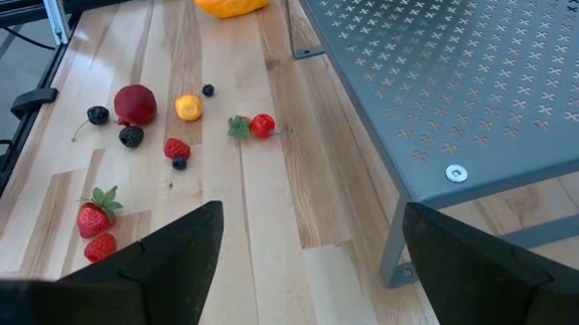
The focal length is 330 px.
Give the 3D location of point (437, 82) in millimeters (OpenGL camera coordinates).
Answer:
(83, 45, -183)

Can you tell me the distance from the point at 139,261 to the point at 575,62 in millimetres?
229

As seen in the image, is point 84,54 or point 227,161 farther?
point 84,54

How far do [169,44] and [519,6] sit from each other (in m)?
0.44

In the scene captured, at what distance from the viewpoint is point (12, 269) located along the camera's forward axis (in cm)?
29.9

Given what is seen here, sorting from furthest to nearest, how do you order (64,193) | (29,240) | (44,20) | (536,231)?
(44,20) → (64,193) → (29,240) → (536,231)

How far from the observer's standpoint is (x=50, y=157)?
0.38 m

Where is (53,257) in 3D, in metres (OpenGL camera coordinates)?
(-0.219, -0.088, -0.301)

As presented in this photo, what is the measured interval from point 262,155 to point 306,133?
0.05 meters

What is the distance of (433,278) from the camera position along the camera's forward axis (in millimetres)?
90

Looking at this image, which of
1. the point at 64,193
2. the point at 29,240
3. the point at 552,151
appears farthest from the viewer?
the point at 64,193

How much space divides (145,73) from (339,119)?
0.29m

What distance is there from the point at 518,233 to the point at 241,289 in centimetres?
22.2

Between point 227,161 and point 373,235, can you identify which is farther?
point 227,161

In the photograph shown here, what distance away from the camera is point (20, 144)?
401 millimetres

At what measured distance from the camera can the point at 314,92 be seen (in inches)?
15.30

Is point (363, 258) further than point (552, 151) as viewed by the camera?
Yes

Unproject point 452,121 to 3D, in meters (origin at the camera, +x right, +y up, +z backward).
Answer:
(0.082, 0.021, -0.166)

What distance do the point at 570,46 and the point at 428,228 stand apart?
0.17m

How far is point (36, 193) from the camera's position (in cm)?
35.1

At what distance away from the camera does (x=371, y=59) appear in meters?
0.20

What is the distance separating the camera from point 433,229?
0.292ft

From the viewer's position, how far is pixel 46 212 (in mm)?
333
